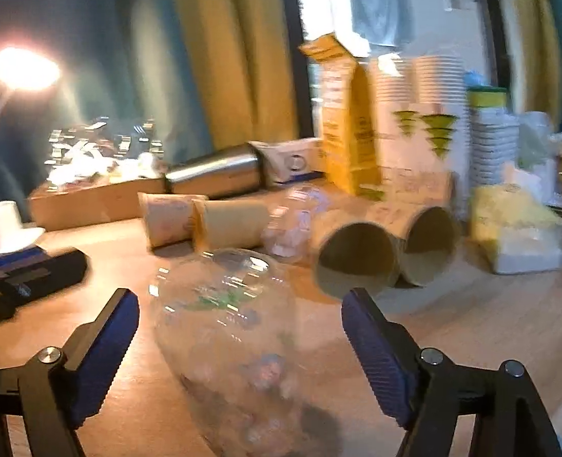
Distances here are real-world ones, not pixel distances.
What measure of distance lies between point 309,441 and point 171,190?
464 mm

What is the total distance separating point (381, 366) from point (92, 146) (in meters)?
0.586

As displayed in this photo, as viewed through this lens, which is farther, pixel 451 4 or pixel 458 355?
pixel 451 4

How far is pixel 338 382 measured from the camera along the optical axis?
18.8 centimetres

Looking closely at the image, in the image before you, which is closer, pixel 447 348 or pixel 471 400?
pixel 471 400

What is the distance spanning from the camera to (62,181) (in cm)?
43.7

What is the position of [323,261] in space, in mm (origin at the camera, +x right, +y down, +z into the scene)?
(35, 27, 259)

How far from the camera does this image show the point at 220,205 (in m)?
0.334

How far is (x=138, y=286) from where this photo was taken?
30.7 cm

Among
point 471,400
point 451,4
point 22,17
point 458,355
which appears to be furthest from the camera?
point 451,4

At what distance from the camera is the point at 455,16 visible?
144.7 cm

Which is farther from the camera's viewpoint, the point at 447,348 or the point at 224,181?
the point at 224,181

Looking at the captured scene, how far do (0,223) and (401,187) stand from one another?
60.0 cm

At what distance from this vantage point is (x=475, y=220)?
1.050ft

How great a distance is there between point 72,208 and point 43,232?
8.2 cm

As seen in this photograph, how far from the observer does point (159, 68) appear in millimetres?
466

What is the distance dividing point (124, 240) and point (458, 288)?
0.424 metres

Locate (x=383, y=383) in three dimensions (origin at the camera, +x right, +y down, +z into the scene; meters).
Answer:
(0.031, 0.046, 0.083)

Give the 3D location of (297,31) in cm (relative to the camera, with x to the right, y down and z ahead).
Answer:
(4.9, -44.0, 61.5)

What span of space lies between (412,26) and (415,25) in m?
0.040

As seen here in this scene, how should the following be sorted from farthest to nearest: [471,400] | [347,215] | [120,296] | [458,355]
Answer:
1. [347,215]
2. [458,355]
3. [120,296]
4. [471,400]

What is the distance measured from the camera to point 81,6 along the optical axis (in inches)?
15.97

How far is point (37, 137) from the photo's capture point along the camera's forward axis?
47.1 centimetres
